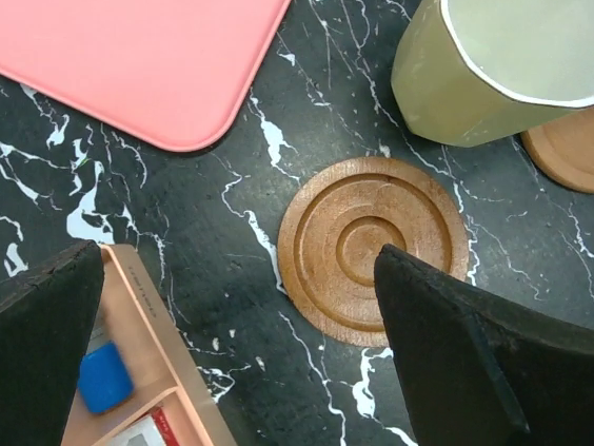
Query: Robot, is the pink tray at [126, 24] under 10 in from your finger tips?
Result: yes
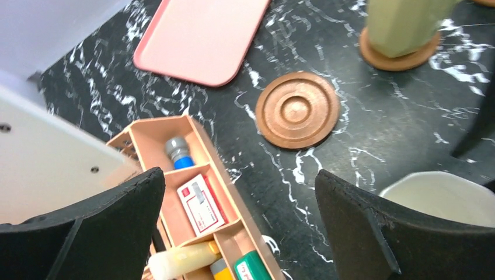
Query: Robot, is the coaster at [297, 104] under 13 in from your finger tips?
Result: yes
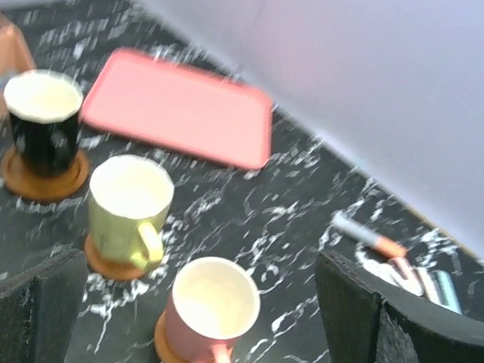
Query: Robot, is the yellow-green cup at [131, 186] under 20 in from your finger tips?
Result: yes
